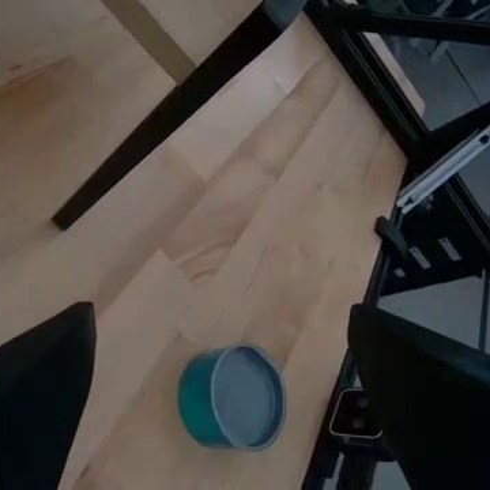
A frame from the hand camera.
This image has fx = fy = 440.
**Question:** Along the approach direction, how far is the black bar at (255, 34) past the fingertips?
A. 2.7 centimetres B. 5.1 centimetres
**Answer:** B.

**Question:** How far must the arm move sideways so the gripper is aligned with the black bar at (255, 34)?
**Answer:** Right: 1.0 centimetres

**Question:** From the wrist camera's point of view, how high or low is the black bar at (255, 34) relative to the gripper's aim?
A. up: 7.1 centimetres B. down: 7.1 centimetres
**Answer:** A.

